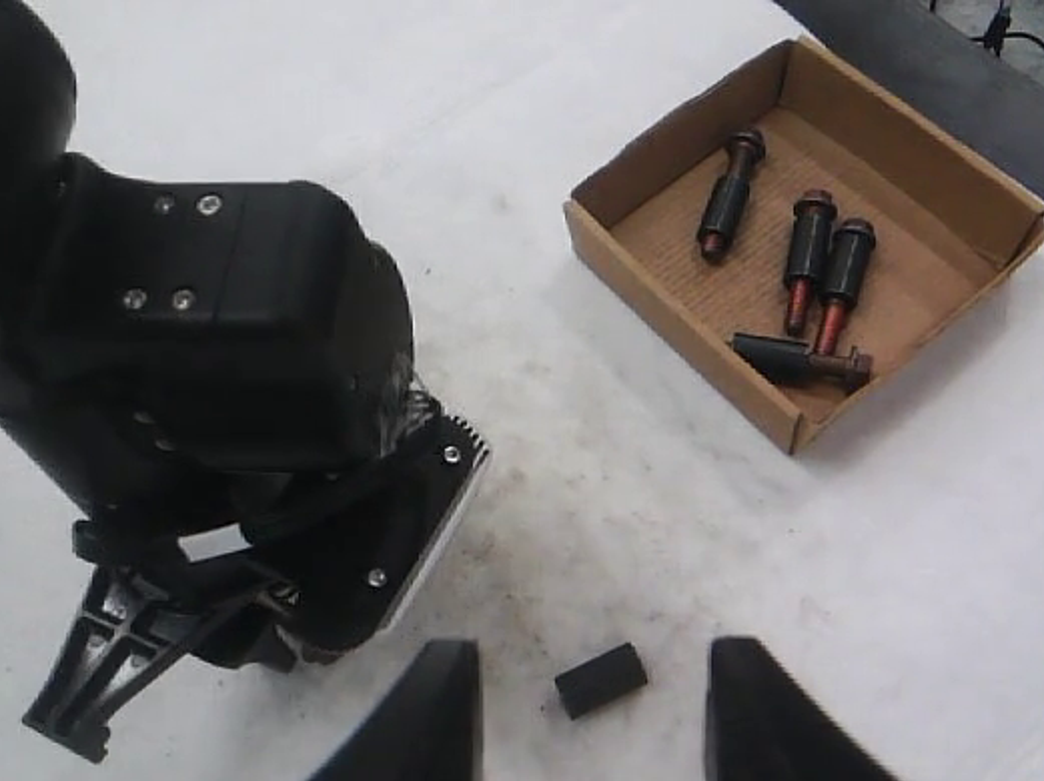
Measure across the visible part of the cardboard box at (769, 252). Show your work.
Actual size ≈ 15.7 cm
Edges: (671, 345), (918, 114)
Size in the image = sqrt((918 - 671)^2 + (345 - 114)^2) = 338 px
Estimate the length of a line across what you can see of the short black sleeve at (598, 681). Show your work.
Actual size ≈ 3.5 cm
Edges: (561, 700), (642, 661)
Size in the image = sqrt((642 - 561)^2 + (700 - 661)^2) = 90 px
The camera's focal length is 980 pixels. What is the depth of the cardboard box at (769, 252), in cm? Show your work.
Distance from the camera = focal length * actual size / size in the image = 980 * 15.7 / 338 = 45.5 cm
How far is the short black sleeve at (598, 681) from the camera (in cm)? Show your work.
Distance from the camera = focal length * actual size / size in the image = 980 * 3.5 / 90 = 38.1 cm
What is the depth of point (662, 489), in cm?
43.0
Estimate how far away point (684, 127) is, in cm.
47.6
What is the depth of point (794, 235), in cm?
46.6
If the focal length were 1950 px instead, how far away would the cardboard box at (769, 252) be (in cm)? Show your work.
Distance from the camera = focal length * actual size / size in the image = 1950 * 15.7 / 338 = 90.6 cm
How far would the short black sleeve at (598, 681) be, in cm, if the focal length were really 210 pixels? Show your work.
Distance from the camera = focal length * actual size / size in the image = 210 * 3.5 / 90 = 8.2 cm
